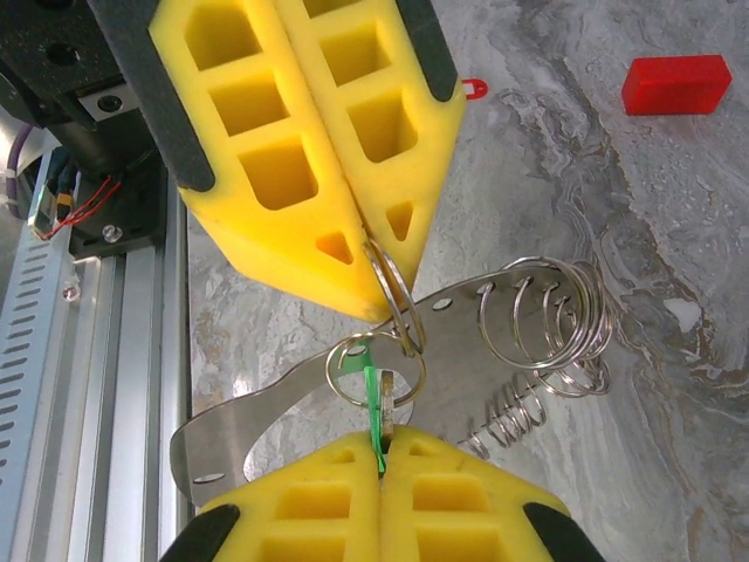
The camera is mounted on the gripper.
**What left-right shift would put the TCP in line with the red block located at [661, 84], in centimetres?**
20.4 right

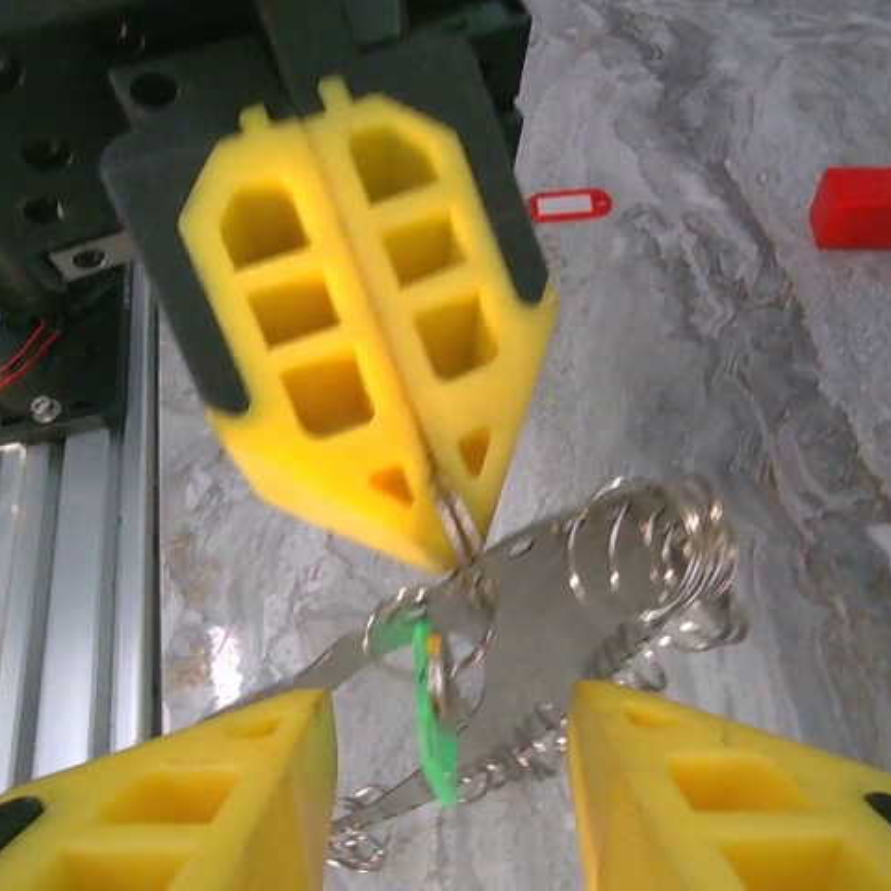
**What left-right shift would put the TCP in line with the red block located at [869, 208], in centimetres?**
20.7 right

